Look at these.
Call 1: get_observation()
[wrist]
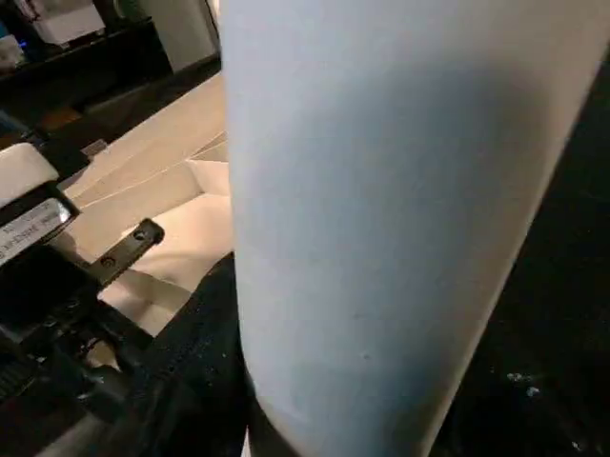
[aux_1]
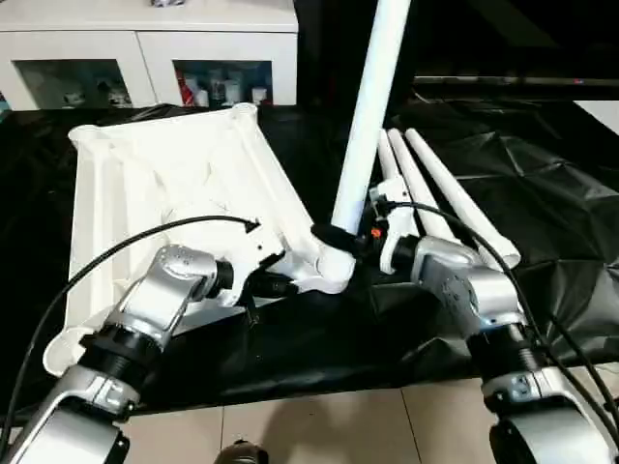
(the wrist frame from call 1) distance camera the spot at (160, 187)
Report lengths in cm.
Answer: 38.5 centimeters
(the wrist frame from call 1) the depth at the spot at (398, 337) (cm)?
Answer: 5.6 centimeters
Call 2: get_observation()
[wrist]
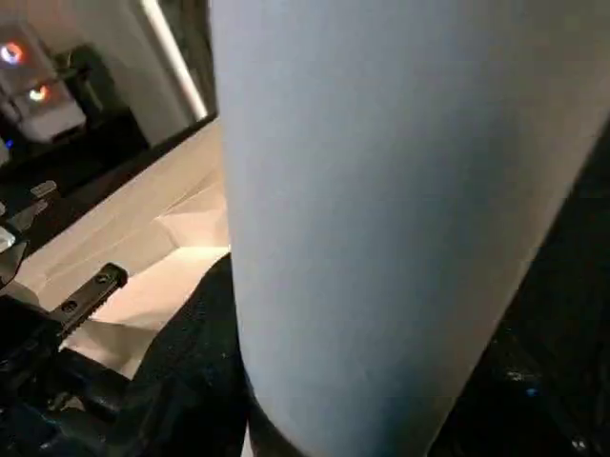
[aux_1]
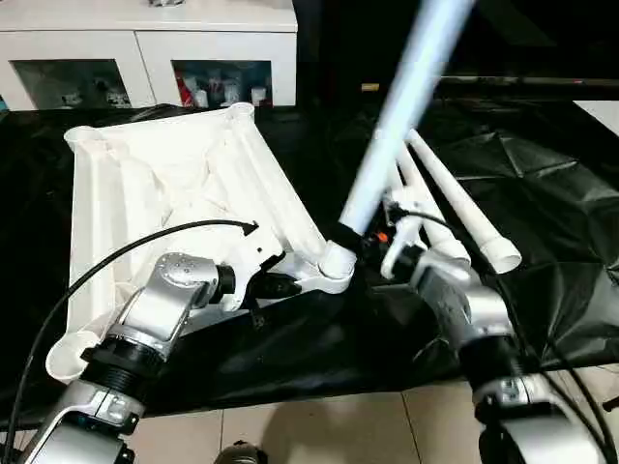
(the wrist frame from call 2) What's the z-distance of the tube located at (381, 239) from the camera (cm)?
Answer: 4.9 centimeters
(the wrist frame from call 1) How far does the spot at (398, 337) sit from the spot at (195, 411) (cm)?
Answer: 3.6 centimeters
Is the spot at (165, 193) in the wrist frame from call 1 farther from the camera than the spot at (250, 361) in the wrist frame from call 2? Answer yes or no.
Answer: yes
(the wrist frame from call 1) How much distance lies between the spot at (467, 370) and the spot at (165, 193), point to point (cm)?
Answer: 36.4 centimeters
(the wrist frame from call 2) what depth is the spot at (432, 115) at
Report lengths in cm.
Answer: 4.1 centimeters
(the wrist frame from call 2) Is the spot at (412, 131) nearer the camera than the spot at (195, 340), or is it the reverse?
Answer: the spot at (412, 131)
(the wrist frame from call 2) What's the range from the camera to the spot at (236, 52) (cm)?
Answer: 4.7 centimeters
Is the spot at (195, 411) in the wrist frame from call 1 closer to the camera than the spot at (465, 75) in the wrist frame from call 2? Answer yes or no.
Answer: no
